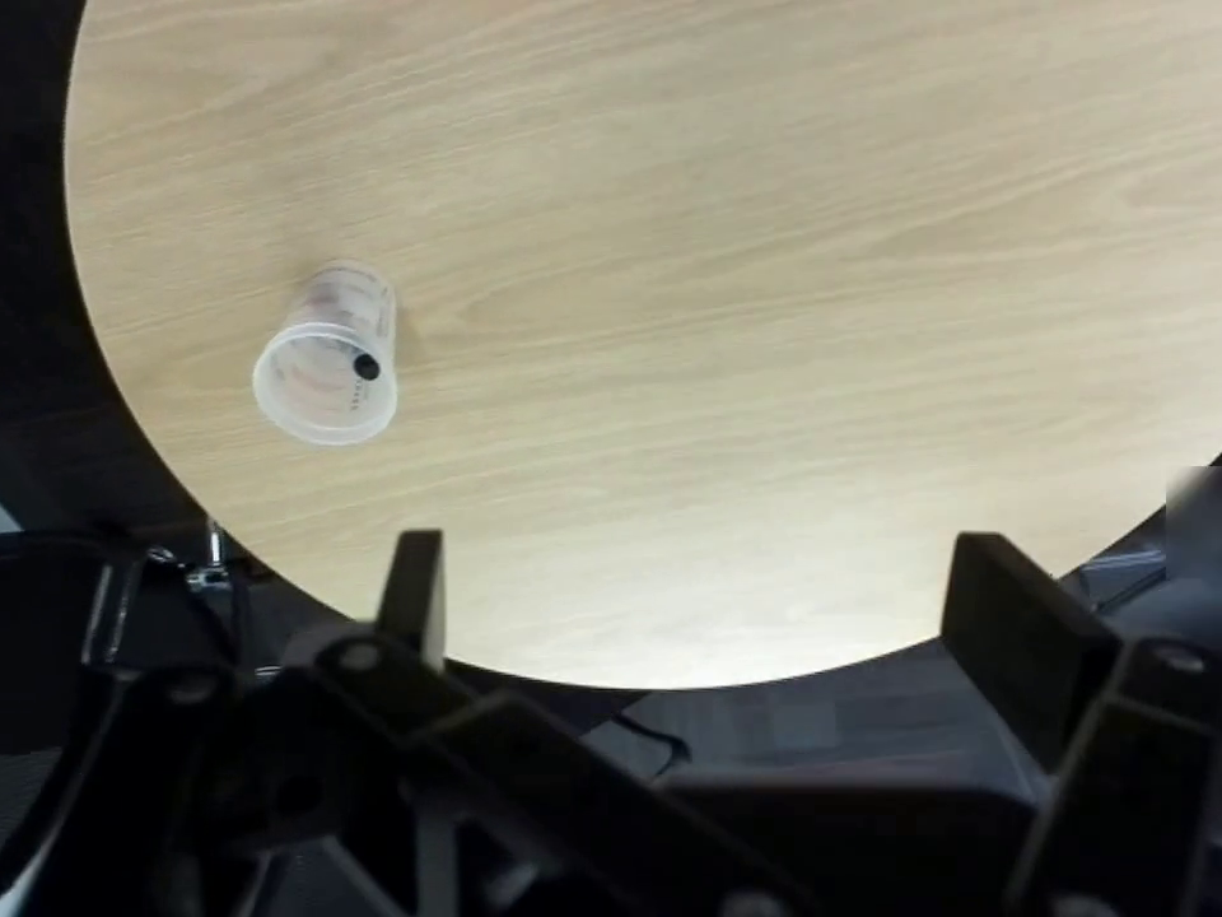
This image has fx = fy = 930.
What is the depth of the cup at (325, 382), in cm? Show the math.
Physical size ≈ 12.9 cm
Opposite edges: (325, 268), (325, 445)
Size in pixels = 445 − 268 = 177 px
Depth = focal length × physical size / size in pixels = 930 × 12.9 / 177 = 67.8 cm
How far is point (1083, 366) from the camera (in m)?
0.719
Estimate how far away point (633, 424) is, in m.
0.761
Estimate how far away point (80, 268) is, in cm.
66.1
